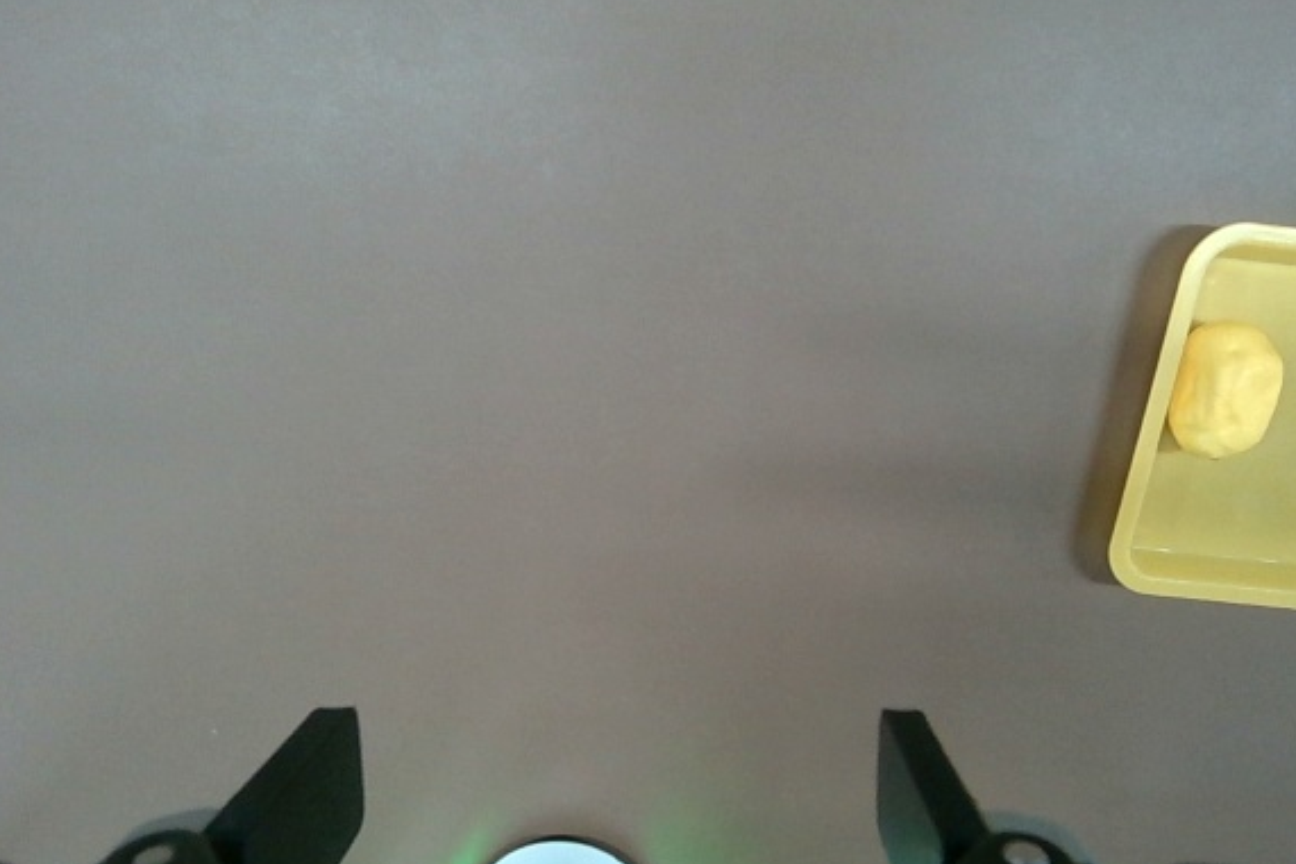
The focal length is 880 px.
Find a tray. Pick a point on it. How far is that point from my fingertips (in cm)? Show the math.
Where the fingertips would meet: pixel (621, 768), depth ≈ 16.4 cm
Tray: pixel (1288, 522), depth ≈ 64.0 cm
Ahead = object depth - fingertip depth = 64.0 - 16.4 = 47.6 cm
Right of the fingertips ≈ 45.9 cm
Down from the fingertips ≈ 0.2 cm
Total distance = √(ahead² + right² + down²) = √(47.6² + 45.9² + 0.2²) = 66.1 cm
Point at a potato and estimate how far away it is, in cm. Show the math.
Location: (1231, 368)
Edge pixels: (1210, 457), (1243, 323)
Size in pixels = √((1243 - 1210)² + (457 - 323)²) = 138 px
True size ≈ 9.0 cm
Distance = focal length · true size / size in pixels = 880 · 9.0 / 138 = 57.4 cm
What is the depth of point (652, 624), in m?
0.67
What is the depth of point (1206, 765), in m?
0.69
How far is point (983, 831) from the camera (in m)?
0.12
